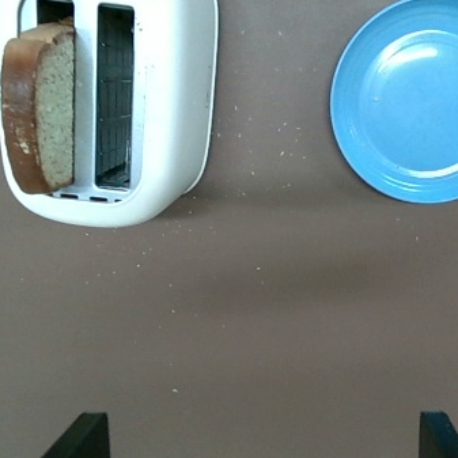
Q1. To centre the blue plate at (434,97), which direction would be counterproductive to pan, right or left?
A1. left

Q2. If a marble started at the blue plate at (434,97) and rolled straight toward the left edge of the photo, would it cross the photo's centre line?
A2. yes

